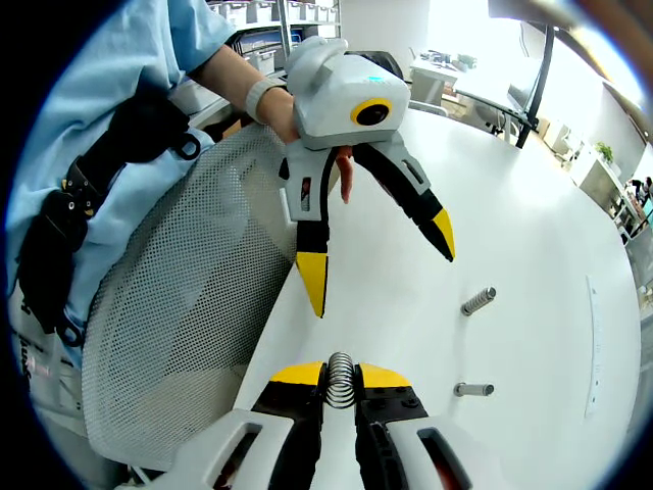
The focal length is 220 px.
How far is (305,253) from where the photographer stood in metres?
0.148

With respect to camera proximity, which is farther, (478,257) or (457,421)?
(478,257)

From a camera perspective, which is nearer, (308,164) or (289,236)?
(308,164)

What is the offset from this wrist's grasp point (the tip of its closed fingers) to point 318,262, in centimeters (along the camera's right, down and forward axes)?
(-1.5, -6.0, 2.4)

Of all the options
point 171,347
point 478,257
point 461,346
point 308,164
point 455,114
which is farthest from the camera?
point 455,114

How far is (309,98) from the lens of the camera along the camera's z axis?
111 mm

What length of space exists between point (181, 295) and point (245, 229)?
11.7 cm

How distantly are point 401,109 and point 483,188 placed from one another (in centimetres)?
32.7

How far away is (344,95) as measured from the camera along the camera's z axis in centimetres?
9.4

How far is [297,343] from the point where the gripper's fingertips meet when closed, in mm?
109

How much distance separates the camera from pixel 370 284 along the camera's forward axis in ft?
0.824

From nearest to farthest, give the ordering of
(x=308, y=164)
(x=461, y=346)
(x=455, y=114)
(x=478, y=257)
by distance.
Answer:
(x=308, y=164) → (x=461, y=346) → (x=478, y=257) → (x=455, y=114)

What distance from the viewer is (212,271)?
0.733 ft

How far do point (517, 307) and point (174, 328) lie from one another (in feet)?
1.404

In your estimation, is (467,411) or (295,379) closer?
(295,379)

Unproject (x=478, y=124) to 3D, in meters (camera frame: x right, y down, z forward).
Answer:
(1.733, -1.663, 1.820)

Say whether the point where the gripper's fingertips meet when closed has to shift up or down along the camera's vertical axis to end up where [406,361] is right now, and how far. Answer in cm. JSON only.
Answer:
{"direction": "down", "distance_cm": 4.6}

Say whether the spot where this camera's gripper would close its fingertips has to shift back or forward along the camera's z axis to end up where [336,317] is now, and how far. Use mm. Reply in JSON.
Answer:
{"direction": "forward", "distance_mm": 108}

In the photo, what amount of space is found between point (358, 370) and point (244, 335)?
0.205 metres

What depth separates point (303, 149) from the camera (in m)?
0.146

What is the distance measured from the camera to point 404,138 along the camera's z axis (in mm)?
417

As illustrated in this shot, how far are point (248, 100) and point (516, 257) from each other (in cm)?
42.0

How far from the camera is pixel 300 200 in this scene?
146 millimetres

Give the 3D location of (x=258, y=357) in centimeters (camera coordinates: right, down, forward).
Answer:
(-8.5, 10.7, 21.3)

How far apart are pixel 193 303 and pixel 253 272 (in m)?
0.092

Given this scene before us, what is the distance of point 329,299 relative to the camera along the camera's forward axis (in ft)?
0.802

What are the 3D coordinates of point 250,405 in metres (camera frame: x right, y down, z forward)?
(-0.092, 0.157, 0.184)
